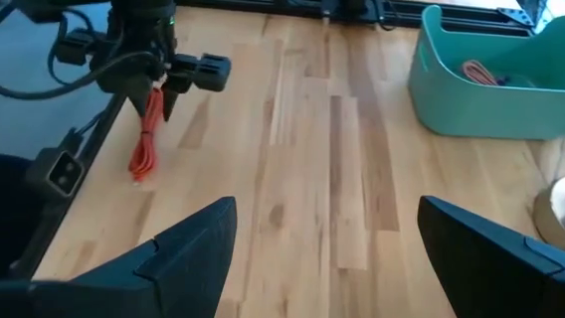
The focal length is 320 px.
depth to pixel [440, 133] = 0.483 metres
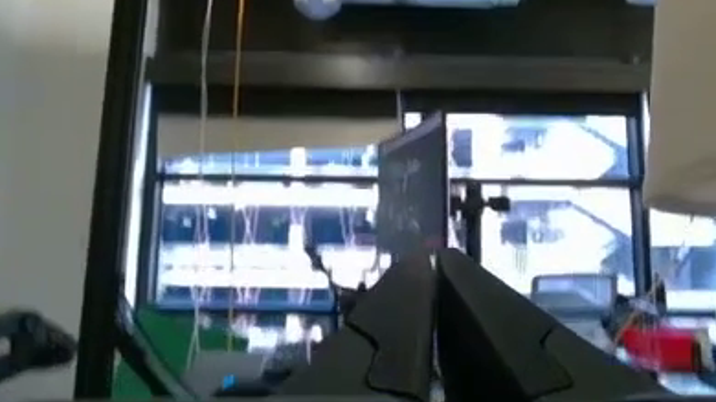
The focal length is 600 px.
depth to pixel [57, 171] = 3.357 metres
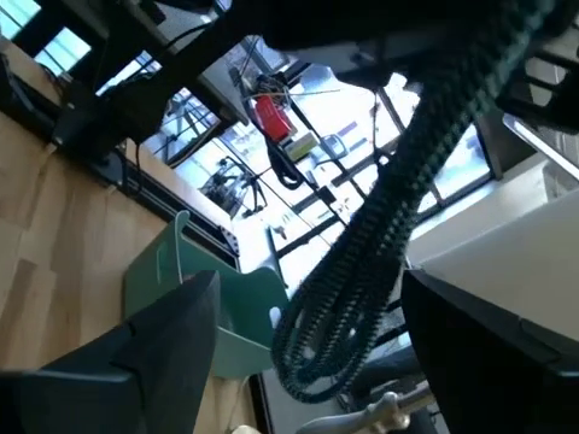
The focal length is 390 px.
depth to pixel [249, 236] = 3.466 metres
